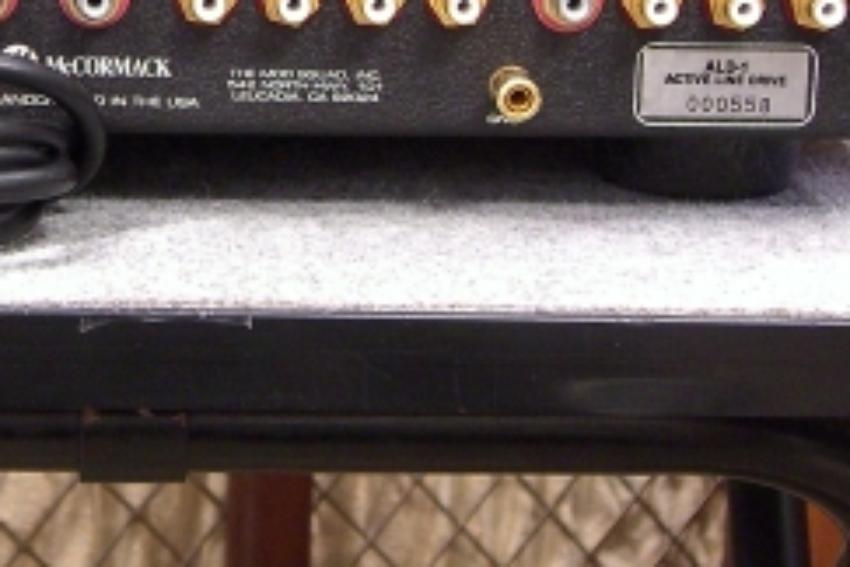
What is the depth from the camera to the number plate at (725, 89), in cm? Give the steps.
Opposite edges: (634, 84), (816, 85)
True span across the line of sight ~ 4.2 cm
Span in pixels = sqrt((816 - 634)**2 + (85 - 84)**2) = 182 px
Focal length ~ 2980 px
Distance from the camera = focal length * true span / span in pixels = 2980 * 4.2 / 182 = 68.8 cm
